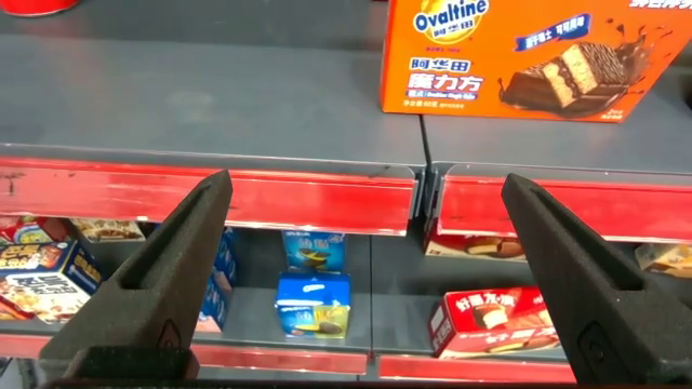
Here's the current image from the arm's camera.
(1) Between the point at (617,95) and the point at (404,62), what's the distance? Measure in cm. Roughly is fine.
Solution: ~15 centimetres.
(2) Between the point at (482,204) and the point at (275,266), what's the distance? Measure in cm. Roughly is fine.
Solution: ~46 centimetres.
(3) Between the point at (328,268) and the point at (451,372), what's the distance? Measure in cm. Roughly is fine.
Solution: ~25 centimetres.
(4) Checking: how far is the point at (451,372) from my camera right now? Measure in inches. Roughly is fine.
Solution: ~22 inches.
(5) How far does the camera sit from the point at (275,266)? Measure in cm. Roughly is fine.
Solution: ~62 centimetres.
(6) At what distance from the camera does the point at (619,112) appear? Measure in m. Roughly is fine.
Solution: ~0.25 metres.
